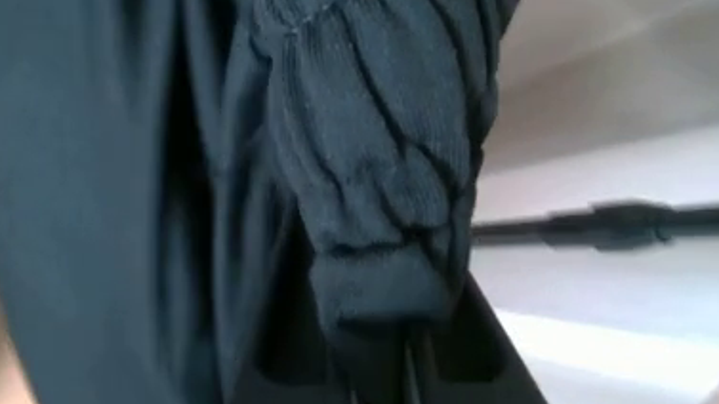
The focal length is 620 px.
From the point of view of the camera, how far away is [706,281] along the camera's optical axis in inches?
26.34

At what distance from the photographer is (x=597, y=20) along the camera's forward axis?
0.70 m

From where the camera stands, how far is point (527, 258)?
3.073ft

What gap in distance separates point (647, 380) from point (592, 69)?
392 millimetres

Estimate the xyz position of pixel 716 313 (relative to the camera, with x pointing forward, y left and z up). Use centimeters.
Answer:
(65.1, -36.1, -11.4)

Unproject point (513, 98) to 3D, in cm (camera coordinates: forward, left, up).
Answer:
(86.2, -20.7, 14.2)

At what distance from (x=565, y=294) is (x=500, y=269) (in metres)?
0.15

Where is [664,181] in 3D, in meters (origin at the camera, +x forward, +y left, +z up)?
(0.635, -0.300, 0.020)

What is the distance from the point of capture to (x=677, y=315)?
0.69m

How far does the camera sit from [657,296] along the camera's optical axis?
0.72 metres

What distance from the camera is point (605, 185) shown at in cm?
70.2

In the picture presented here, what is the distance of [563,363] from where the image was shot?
94.0cm

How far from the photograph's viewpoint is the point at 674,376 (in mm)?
737

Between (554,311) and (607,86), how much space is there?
0.32 metres

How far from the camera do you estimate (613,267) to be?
2.589ft
